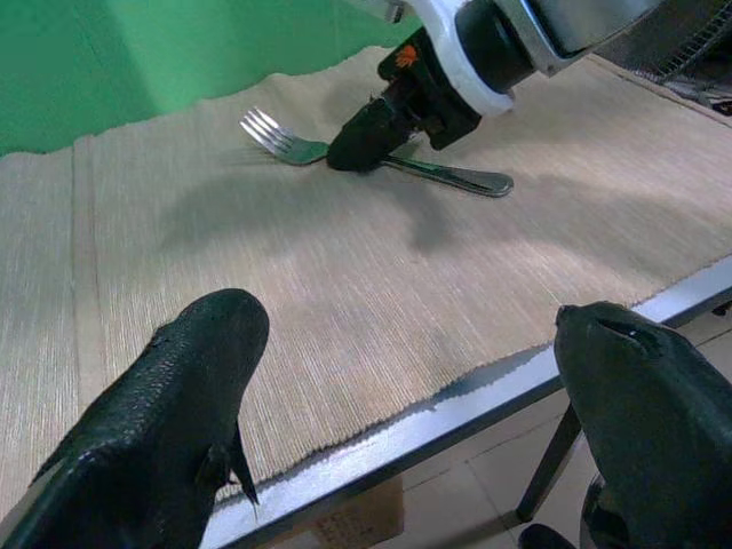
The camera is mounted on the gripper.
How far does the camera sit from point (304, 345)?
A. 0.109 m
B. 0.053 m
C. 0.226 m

C. 0.226 m

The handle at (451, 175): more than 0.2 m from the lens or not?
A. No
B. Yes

B. Yes

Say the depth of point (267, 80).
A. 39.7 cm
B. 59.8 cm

A. 39.7 cm

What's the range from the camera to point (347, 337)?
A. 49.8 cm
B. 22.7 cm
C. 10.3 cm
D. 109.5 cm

B. 22.7 cm

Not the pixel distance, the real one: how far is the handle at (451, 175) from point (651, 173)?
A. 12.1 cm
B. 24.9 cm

A. 12.1 cm

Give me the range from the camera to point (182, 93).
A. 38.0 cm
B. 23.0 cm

A. 38.0 cm

